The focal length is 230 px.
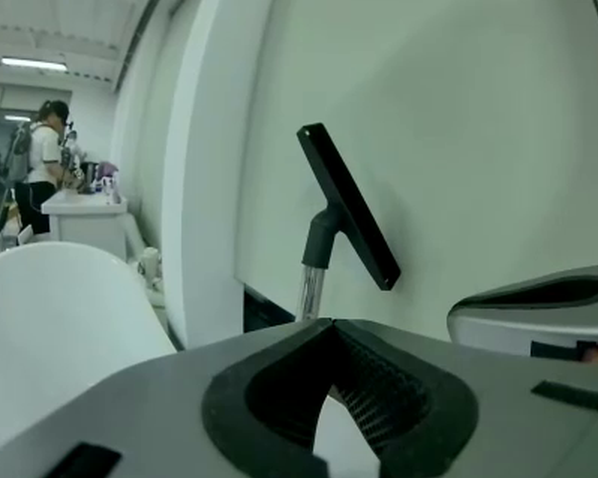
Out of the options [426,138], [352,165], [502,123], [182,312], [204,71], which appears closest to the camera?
[502,123]

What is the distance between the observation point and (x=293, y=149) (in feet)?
1.58

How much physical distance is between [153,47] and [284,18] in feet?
7.52

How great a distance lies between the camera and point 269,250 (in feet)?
1.88

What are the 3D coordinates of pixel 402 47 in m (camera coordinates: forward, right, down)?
(0.283, 0.173, -0.331)

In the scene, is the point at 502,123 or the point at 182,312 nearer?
the point at 502,123

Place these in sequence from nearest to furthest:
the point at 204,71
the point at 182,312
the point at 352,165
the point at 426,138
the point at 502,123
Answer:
the point at 502,123 < the point at 426,138 < the point at 352,165 < the point at 204,71 < the point at 182,312

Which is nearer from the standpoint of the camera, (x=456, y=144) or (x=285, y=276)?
(x=456, y=144)

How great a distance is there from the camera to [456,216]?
27.4 centimetres

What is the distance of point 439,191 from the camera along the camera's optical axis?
0.28 meters

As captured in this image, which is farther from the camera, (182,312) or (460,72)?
(182,312)

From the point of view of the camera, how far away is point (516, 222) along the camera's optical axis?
0.22 meters

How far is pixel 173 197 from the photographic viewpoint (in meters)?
0.59

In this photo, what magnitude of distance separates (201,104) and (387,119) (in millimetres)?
461

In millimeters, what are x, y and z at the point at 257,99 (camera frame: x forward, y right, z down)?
(564, -127, -386)

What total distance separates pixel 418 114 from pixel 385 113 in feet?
0.19

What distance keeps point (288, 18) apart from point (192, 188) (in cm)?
54.1

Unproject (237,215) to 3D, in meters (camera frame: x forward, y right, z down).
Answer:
(0.654, -0.180, -0.068)

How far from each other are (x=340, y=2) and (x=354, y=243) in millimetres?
547

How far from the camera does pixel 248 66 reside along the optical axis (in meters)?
0.54

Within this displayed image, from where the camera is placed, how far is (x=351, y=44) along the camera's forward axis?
0.35 metres

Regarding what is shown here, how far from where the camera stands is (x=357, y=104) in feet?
1.18

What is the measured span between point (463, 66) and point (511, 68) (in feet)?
0.24
